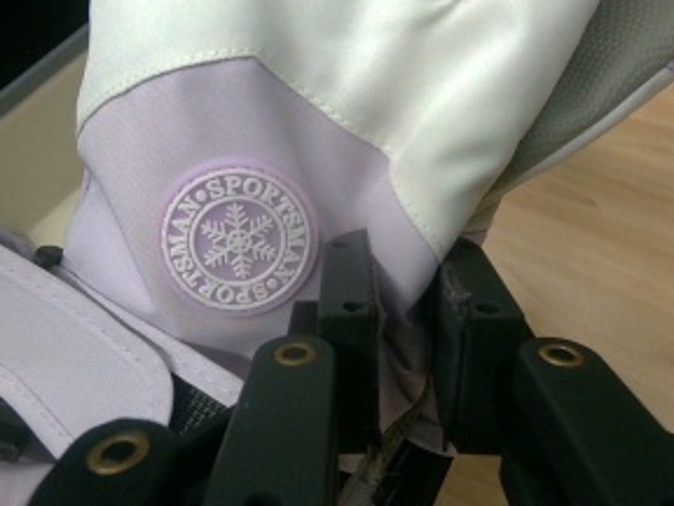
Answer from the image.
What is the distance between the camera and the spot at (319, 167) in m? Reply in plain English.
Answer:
Looks like 0.090 m.
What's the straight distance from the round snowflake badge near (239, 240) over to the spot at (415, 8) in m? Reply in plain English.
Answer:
It comes to 0.048 m.
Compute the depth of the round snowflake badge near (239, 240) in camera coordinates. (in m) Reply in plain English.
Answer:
Somewhere near 0.089 m.
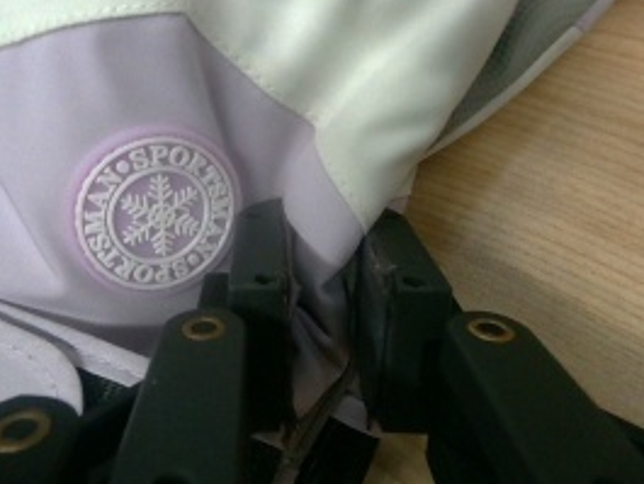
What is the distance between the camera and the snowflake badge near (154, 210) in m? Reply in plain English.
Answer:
Looks like 0.082 m.
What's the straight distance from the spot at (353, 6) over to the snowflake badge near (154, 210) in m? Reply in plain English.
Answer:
It comes to 0.045 m.
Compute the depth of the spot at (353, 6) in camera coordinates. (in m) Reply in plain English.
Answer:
Somewhere near 0.082 m.
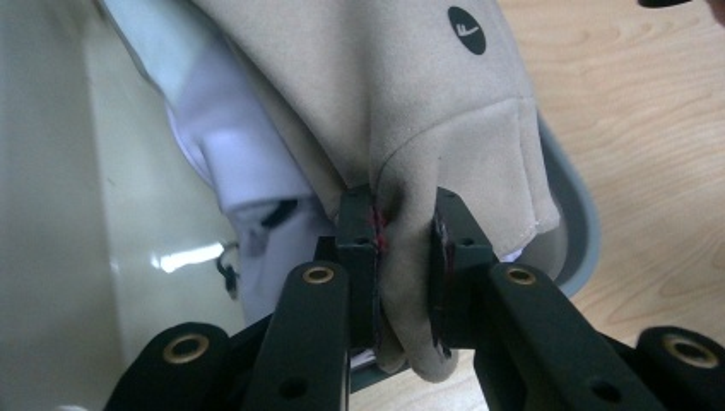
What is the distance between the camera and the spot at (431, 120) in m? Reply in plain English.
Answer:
Looks like 0.095 m.
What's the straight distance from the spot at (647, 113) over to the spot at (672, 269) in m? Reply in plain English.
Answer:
It comes to 0.143 m.
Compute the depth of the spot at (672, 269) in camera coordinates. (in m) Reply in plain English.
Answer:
Somewhere near 0.245 m.
